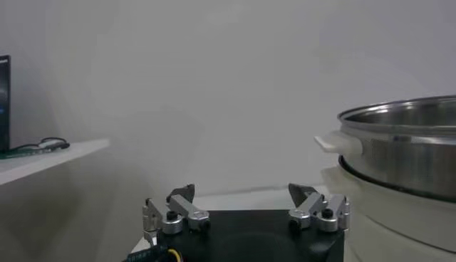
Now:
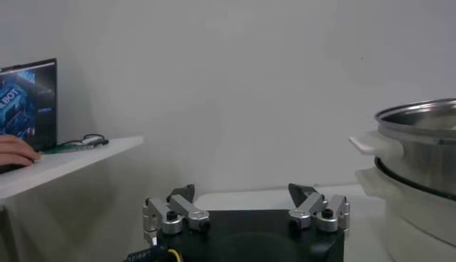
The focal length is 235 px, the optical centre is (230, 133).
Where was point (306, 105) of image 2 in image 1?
[276, 106]
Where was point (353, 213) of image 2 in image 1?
hidden
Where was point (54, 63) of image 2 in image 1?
[7, 60]
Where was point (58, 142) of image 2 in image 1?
[11, 146]
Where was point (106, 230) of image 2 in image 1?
[69, 240]
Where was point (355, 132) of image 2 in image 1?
[323, 132]
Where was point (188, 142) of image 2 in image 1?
[158, 144]
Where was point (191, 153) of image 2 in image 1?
[161, 155]
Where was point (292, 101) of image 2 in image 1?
[262, 102]
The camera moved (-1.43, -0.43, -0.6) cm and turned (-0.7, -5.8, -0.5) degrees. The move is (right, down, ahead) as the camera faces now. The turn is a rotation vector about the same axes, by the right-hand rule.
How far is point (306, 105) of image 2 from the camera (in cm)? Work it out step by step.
Match in image 1: (276, 106)
Lens distortion: small
Corrected for the turn = (276, 106) rotated by (0.7, 5.8, 0.5) degrees = (302, 103)
Disparity in x = 302 - 306 = -4 px, too small to triangulate
Depth ≈ 61.9 cm
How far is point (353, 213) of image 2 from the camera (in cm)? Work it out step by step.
Match in image 1: hidden, so can't triangulate
Depth ≈ 49.0 cm
